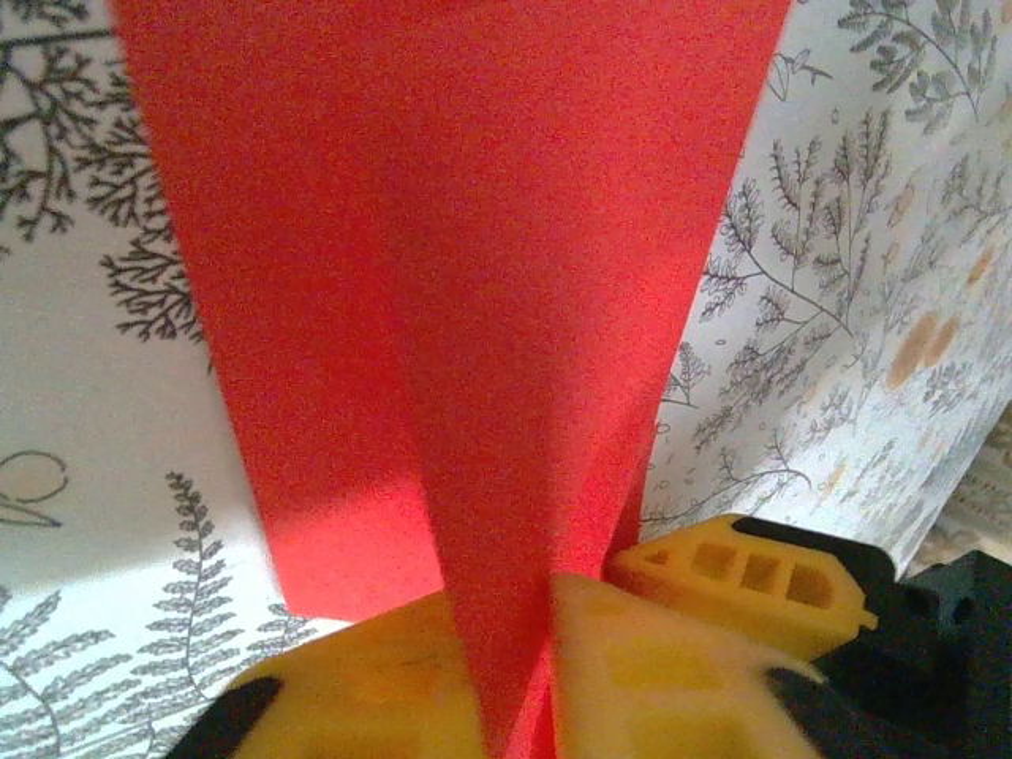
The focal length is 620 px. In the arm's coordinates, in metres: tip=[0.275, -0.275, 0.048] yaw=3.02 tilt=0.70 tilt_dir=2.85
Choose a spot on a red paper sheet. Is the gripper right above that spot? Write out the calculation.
Red paper sheet: at (448, 206)
Spot straight below the gripper: (427, 512)
Gap right in the picture: about 0.007 m
Gap up in the picture: about 0.054 m
Picture right, in the arm's axes = (cos(yaw), sin(yaw)) = (cos(3.02), sin(3.02)) = (-0.993, 0.121)
Picture up, in the arm's axes = (-sin(yaw), cos(yaw)) = (-0.121, -0.993)
Move = gap right * picture right + gap up * picture up = 0.007 * (-0.993, 0.121) + 0.054 * (-0.121, -0.993) = (-0.013, -0.053) m
New position = tip + move = (0.275, -0.275) + (-0.013, -0.053) = (0.262, -0.328) m
Distance to move = sqrt((-0.013)^2 + (-0.053)^2) = 0.055 m
Lined up (within 0.02 m)? 0.055 >= 0.02, so no
